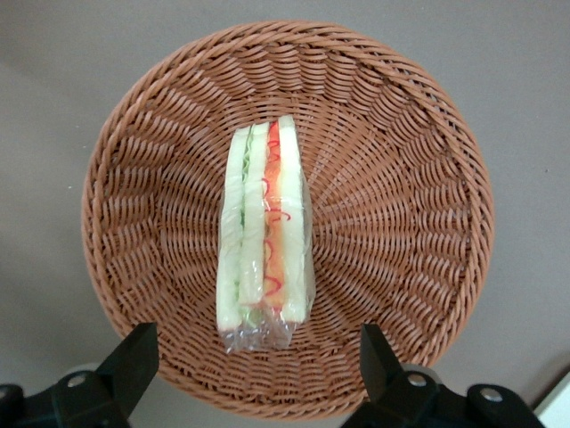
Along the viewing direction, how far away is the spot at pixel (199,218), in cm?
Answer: around 28.8 centimetres
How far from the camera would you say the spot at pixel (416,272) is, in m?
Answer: around 0.283 metres
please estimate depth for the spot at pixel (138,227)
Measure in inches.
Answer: around 11.0 inches
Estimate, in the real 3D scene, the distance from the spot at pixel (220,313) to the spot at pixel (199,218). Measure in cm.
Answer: around 12.8 centimetres
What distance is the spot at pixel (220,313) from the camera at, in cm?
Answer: around 17.7 centimetres
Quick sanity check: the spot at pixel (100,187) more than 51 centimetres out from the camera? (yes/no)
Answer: no
